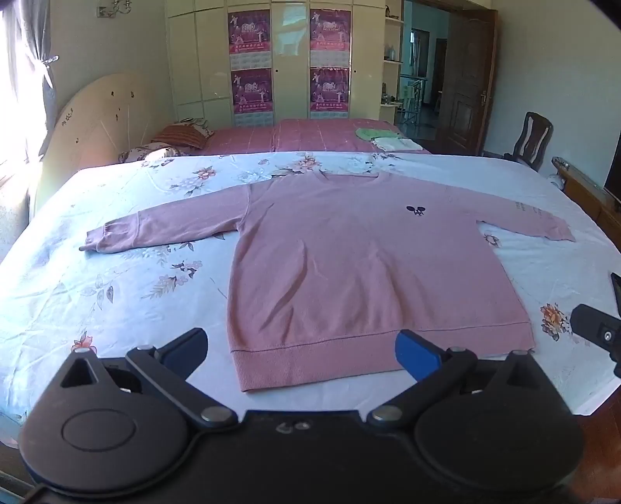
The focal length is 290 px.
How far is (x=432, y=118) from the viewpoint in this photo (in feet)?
13.863

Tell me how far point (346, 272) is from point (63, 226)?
70.9 cm

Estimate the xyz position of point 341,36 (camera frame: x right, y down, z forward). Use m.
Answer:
(0.369, -2.169, 2.117)

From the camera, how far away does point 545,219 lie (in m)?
0.593

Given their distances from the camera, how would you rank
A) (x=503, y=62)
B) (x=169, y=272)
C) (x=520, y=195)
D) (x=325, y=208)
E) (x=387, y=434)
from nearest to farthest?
1. (x=387, y=434)
2. (x=169, y=272)
3. (x=325, y=208)
4. (x=520, y=195)
5. (x=503, y=62)

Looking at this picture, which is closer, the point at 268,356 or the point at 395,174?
the point at 268,356

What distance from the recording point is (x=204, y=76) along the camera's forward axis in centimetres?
224.6

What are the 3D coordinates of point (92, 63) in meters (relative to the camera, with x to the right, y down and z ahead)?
(-1.222, -1.162, 1.025)

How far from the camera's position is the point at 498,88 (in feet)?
7.268

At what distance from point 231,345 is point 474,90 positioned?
3.635 m

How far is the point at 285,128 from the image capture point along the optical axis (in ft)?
6.564

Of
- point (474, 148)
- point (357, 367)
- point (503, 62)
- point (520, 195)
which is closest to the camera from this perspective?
point (357, 367)

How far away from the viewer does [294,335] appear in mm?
373

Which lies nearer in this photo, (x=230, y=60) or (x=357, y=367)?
(x=357, y=367)

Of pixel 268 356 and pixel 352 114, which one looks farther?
pixel 352 114

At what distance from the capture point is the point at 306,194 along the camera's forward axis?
0.662 meters

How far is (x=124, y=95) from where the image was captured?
4.525 ft

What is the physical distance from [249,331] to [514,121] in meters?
3.268

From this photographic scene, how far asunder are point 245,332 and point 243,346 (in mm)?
24

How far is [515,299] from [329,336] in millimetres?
335

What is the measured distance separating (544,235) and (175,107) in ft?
10.000

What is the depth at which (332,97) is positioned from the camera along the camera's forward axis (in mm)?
2544

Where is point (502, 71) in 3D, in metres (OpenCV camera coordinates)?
(2.162, -2.075, 2.032)
